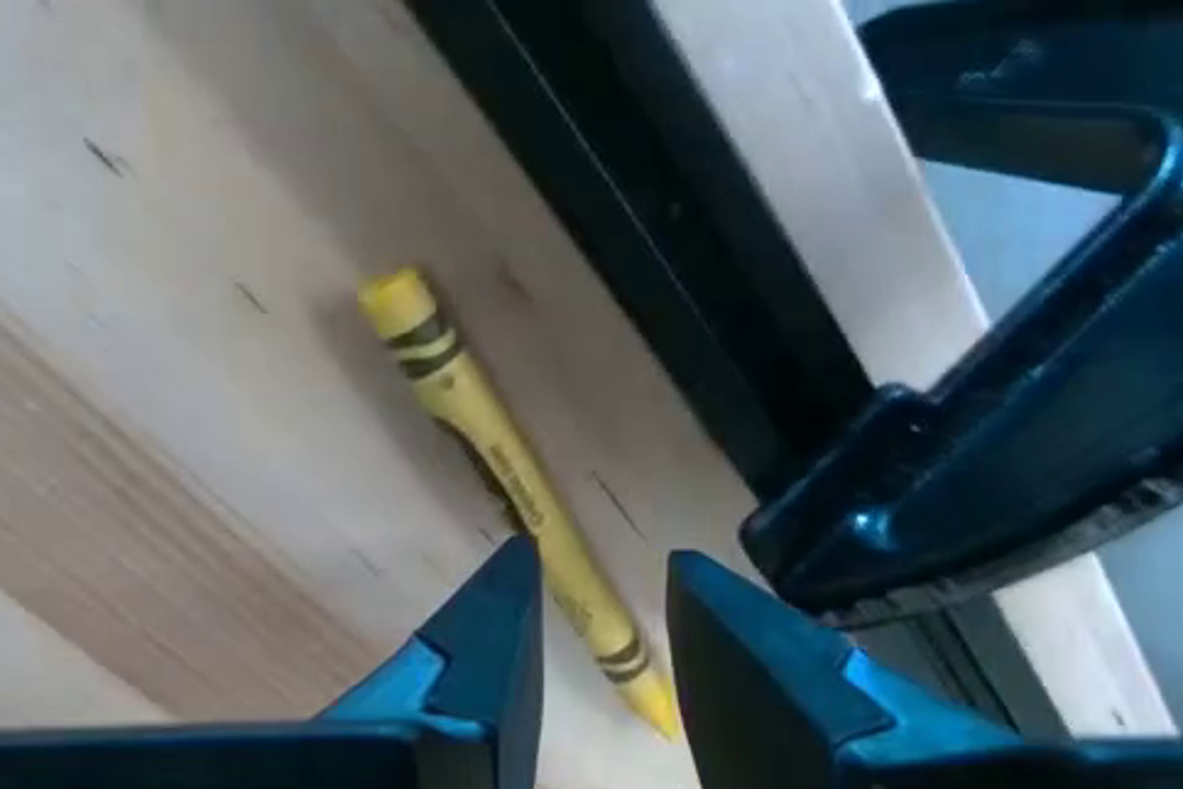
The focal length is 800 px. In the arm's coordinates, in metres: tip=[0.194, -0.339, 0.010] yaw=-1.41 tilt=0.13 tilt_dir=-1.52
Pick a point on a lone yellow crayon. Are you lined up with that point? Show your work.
Lone yellow crayon: pixel (488, 466)
Going straight down, the gripper lands at: (603, 522)
Gap right in the image ≈ -0.017 m
Gap up in the image ≈ 0.012 m
Image right, in the arm's axes = (cos(yaw), sin(yaw)) = (cos(-1.41), sin(-1.41)) = (0.160, -0.987)
Image up, in the arm's axes = (-sin(yaw), cos(yaw)) = (0.987, 0.160)
Move = gap right × image right + gap up × image up = -0.017 × (0.160, -0.987) + 0.012 × (0.987, 0.160) = (0.009, 0.019) m
Target = tip + move = (0.194, -0.339) + (0.009, 0.019) = (0.203, -0.320) m
Distance to move = √(0.009² + 0.019²) = 0.021 m
Lined up (within 0.02 m)? 0.021 ≥ 0.02, so no
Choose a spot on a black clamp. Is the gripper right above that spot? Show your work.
Black clamp: pixel (1025, 466)
Going straight down, the gripper lands at: (603, 522)
Gap right in the image ≈ 0.039 m
Gap up in the image ≈ 0.024 m
Image right, in the arm's axes = (cos(yaw), sin(yaw)) = (cos(-1.41), sin(-1.41)) = (0.160, -0.987)
Image up, in the arm's axes = (-sin(yaw), cos(yaw)) = (0.987, 0.160)
Move = gap right × image right + gap up × image up = 0.039 × (0.160, -0.987) + 0.024 × (0.987, 0.160) = (0.030, -0.035) m
Target = tip + move = (0.194, -0.339) + (0.030, -0.035) = (0.224, -0.374) m
Distance to move = √(0.030² + (-0.035)²) = 0.046 m
Lined up (within 0.02 m)? 0.046 ≥ 0.02, so no
